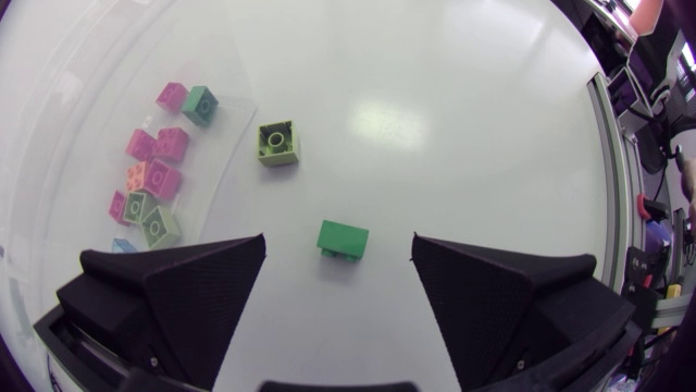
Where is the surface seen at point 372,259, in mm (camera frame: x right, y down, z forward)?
(27, 63, 182)

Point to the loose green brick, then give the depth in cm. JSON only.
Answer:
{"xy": [343, 239], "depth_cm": 15.8}

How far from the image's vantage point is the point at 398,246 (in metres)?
0.183

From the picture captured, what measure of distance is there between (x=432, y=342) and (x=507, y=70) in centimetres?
31.1

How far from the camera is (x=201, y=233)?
0.650 feet

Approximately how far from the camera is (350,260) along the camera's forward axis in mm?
170

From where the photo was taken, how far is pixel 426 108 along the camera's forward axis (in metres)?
0.222

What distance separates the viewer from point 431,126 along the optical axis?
21.5 centimetres

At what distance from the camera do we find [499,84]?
0.750 feet

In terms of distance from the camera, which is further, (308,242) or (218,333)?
(308,242)

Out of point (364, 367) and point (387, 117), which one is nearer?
point (364, 367)

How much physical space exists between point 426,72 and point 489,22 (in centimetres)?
18.9

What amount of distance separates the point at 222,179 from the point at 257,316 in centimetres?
12.7

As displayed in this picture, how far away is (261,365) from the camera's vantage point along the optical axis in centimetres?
15.6

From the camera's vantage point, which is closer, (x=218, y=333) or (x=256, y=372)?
(x=218, y=333)

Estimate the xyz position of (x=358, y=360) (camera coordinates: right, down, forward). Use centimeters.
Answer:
(1.6, 14.4, 15.4)

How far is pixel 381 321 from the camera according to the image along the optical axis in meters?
0.165

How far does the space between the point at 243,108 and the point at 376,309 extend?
0.212m
